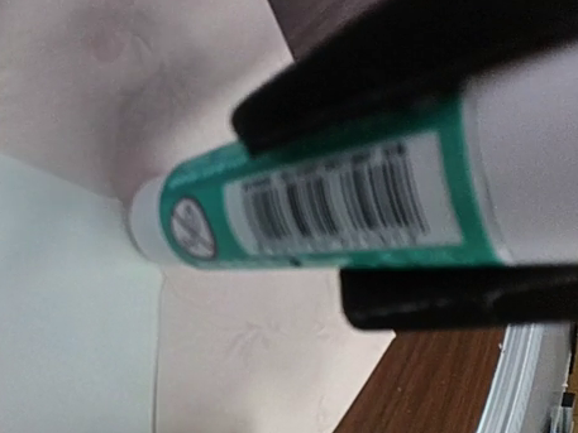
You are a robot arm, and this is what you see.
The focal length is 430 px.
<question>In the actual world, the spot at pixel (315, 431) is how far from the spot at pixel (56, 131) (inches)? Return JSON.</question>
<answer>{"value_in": 4.0}</answer>
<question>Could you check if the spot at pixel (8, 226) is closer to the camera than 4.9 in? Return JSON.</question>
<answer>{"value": true}</answer>
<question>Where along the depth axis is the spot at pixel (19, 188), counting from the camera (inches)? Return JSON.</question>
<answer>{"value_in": 2.4}</answer>
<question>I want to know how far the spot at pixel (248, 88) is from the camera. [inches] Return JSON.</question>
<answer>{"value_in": 4.0}</answer>
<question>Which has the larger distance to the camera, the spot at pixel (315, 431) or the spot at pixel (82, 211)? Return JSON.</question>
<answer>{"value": "spot at pixel (315, 431)"}</answer>
